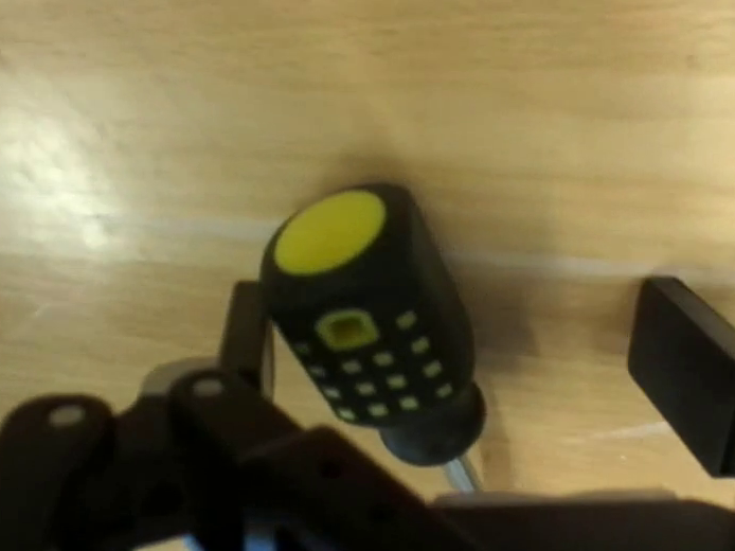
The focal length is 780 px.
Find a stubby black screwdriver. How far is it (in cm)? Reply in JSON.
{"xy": [365, 308], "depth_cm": 13.8}
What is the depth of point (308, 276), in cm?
14.0
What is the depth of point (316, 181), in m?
0.16
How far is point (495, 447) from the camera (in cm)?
19.3
